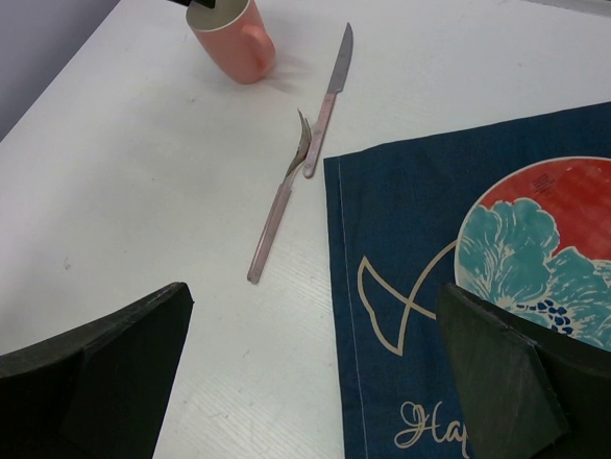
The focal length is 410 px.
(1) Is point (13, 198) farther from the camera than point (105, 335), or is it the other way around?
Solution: point (13, 198)
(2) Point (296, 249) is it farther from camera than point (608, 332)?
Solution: yes
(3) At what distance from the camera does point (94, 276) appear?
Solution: about 20 in
